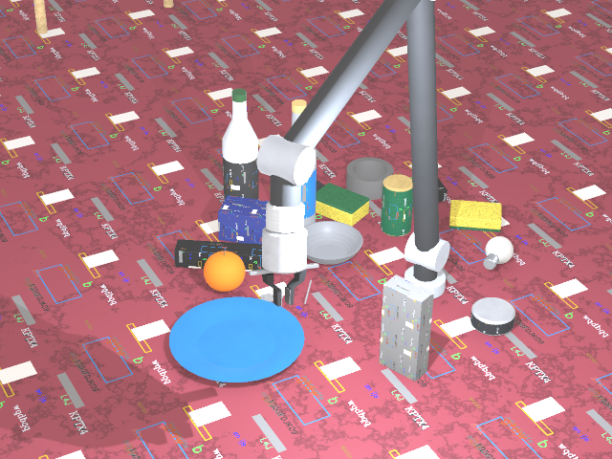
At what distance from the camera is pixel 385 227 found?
2.757 metres

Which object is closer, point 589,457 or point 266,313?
point 589,457

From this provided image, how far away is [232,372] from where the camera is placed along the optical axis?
2.375m

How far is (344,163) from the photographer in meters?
3.010

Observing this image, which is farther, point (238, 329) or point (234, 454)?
point (238, 329)

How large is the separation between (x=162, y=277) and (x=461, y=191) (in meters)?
0.730

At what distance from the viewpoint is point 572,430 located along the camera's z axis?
227.1cm

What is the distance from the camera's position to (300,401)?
2.327 m

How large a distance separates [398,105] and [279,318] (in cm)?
93.2

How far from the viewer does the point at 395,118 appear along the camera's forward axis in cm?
319.4

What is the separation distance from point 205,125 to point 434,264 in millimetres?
864

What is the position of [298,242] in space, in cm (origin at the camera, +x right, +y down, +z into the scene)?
(-1.1, 2.0, 202.0)

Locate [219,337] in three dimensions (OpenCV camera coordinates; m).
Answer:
(-0.166, 0.206, 2.469)

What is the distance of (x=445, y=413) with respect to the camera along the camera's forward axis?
7.559 ft

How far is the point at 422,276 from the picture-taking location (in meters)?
2.567

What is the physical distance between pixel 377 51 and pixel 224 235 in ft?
2.590

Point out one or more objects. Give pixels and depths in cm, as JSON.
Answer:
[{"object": "box", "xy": [204, 250], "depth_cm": 264.3}, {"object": "bottle", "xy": [240, 152], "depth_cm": 270.1}]

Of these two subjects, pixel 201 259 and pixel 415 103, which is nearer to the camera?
pixel 415 103
